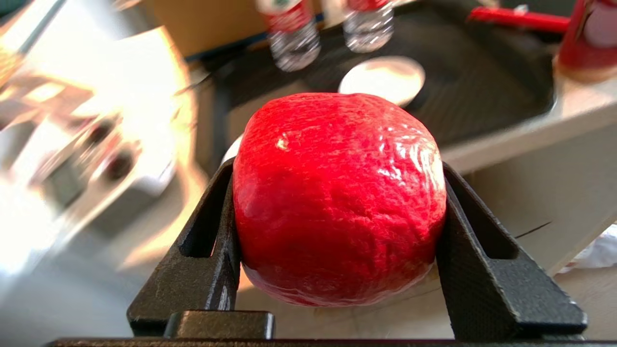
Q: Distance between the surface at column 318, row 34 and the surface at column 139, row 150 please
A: 34.2 centimeters
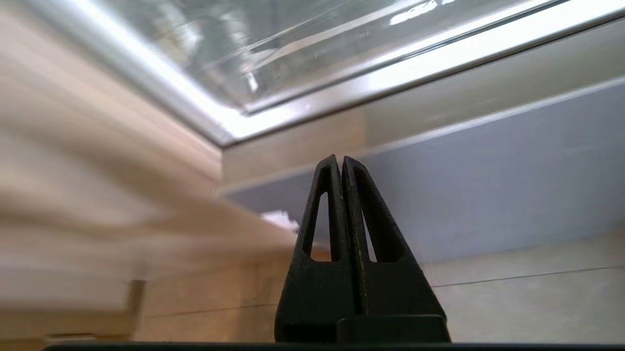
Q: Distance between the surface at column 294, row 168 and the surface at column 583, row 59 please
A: 27.9 centimeters
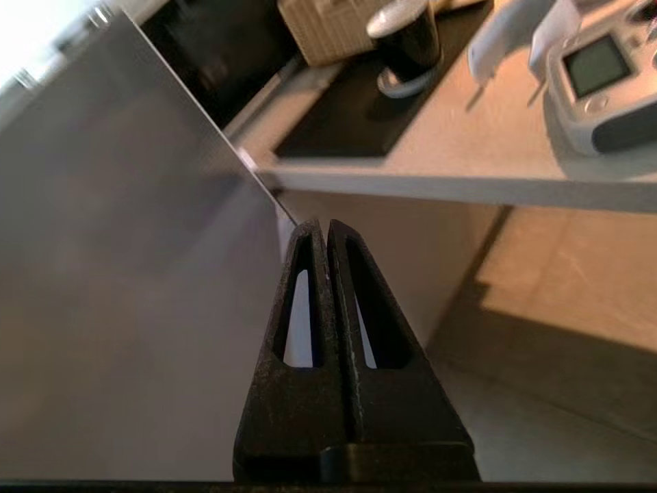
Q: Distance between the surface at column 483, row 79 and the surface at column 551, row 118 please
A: 13.5 centimeters
